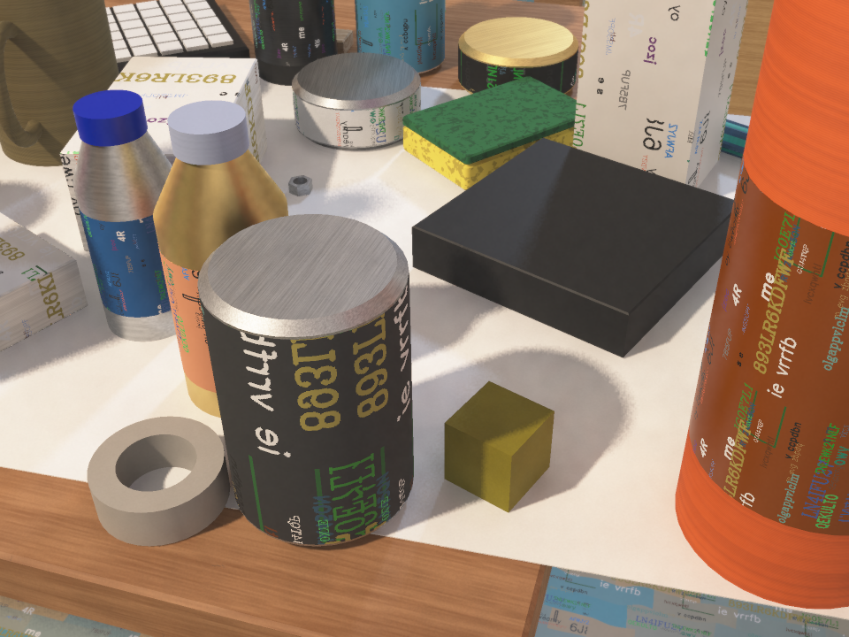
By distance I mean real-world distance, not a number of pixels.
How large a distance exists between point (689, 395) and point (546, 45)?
330mm

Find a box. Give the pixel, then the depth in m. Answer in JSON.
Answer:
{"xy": [577, 242], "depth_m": 0.515}

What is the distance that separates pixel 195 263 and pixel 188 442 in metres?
0.074

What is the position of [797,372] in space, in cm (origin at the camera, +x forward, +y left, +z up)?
(31.3, -11.5, -1.7)

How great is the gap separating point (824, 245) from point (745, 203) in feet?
0.109

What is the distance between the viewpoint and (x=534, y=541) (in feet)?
1.293

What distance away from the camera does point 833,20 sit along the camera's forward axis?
0.258m

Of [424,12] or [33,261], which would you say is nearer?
[33,261]

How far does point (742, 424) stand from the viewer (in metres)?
0.339

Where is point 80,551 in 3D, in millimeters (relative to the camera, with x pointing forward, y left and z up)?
(393, 134, -91)

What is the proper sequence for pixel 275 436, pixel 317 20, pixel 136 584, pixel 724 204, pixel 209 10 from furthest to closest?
1. pixel 209 10
2. pixel 317 20
3. pixel 724 204
4. pixel 136 584
5. pixel 275 436

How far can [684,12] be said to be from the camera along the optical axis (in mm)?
527

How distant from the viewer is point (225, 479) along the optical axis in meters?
0.407

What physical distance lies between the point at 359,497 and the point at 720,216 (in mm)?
268

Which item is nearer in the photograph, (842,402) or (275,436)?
(842,402)

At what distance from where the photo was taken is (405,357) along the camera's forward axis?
0.365 m

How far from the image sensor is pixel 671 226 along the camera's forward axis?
52.6 cm

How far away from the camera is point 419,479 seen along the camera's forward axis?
0.421m
